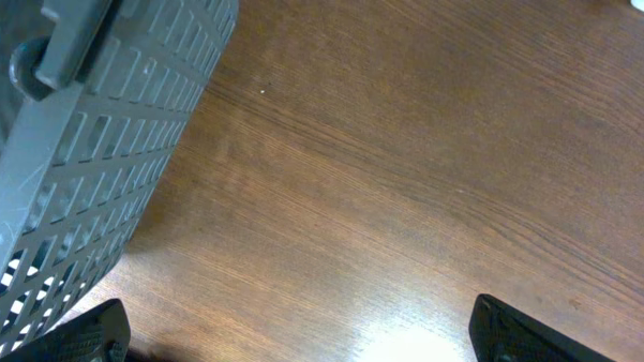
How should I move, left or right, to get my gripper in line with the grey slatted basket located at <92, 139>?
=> Left for the grey slatted basket located at <92, 139>.
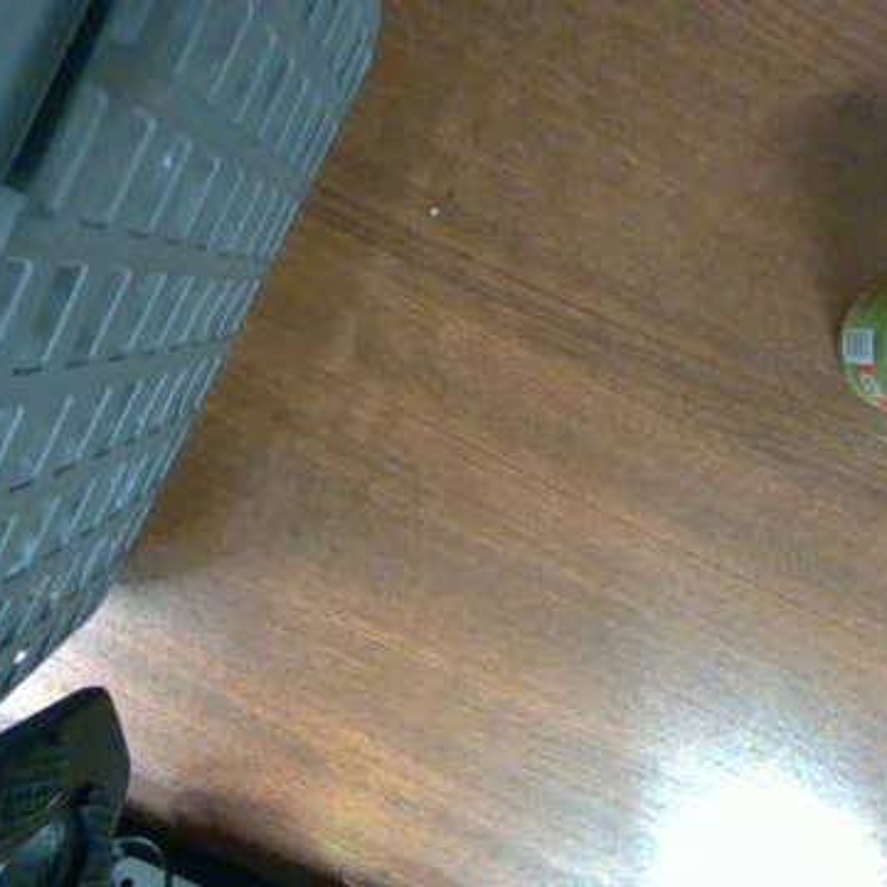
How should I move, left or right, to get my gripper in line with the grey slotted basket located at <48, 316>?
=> Left for the grey slotted basket located at <48, 316>.
